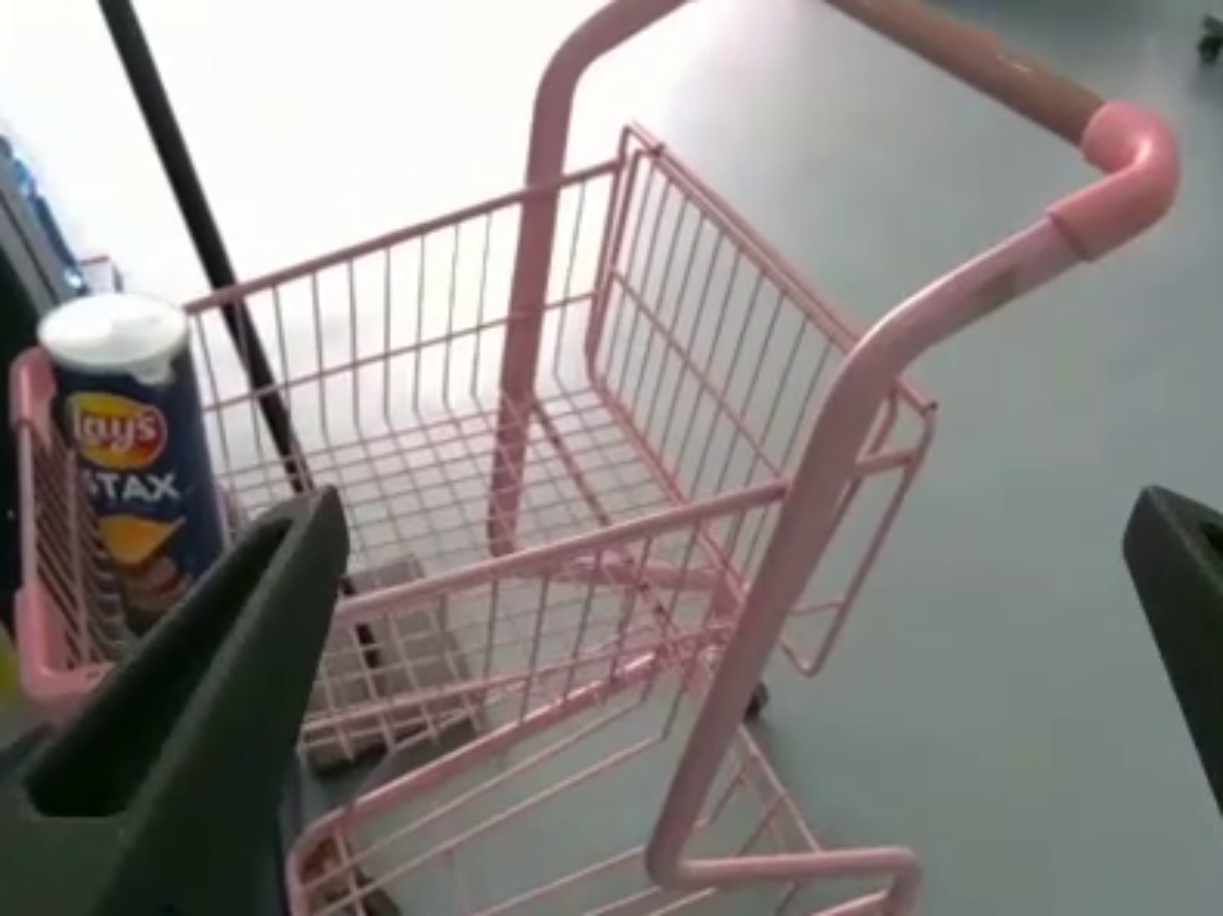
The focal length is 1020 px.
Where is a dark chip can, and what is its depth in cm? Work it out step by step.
Position in the image: (109, 335)
Endpoints: (81, 472), (206, 438)
Size in the image = √((206 - 81)² + (472 - 438)²) = 130 px
Real size ≈ 6.6 cm
Distance from the camera = focal length × real size / size in the image = 1020 × 6.6 / 130 = 51.8 cm
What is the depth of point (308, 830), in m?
1.067
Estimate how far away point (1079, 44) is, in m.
3.093
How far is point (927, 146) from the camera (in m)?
2.648
